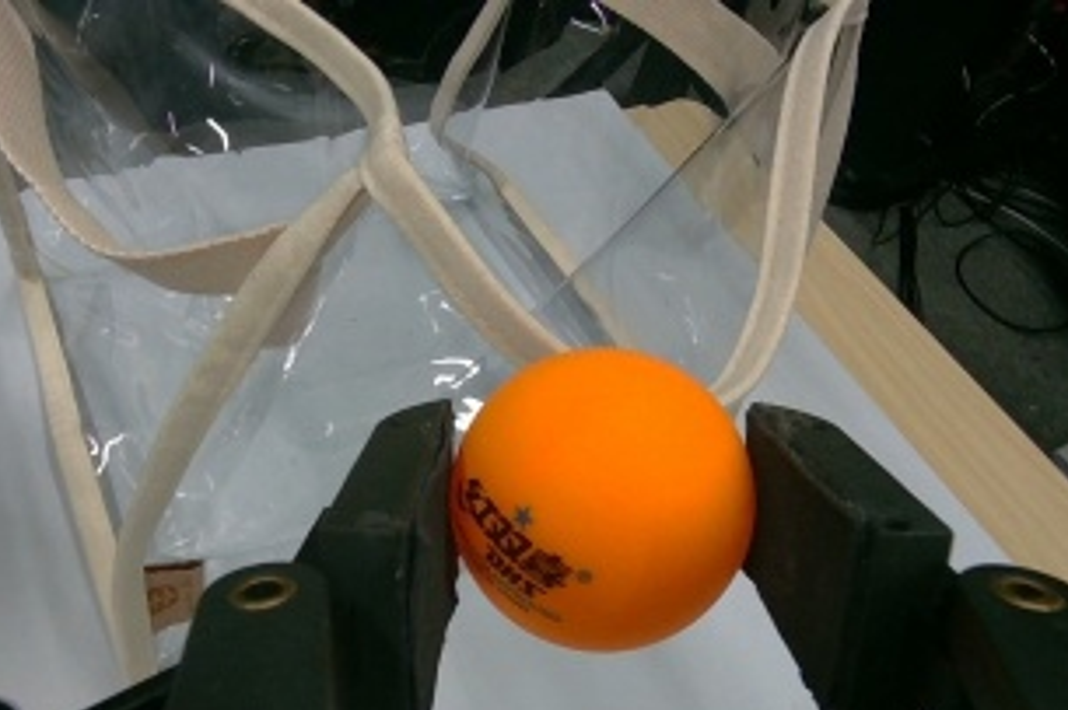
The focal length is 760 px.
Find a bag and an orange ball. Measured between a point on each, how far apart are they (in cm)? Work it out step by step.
Bag: pixel (323, 225), depth ≈ 15.5 cm
Orange ball: pixel (604, 487), depth ≈ 7.3 cm
Difference in the image plane ≈ 6.8 cm
Depth difference = 15.5 − 7.3 = 8.2 cm
Straight-line distance = √(difference in the image plane² + depth difference²) = √(6.8² + 8.2²) = 10.7 cm
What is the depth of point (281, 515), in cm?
30.4
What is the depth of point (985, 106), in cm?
157.6
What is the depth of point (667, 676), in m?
0.296
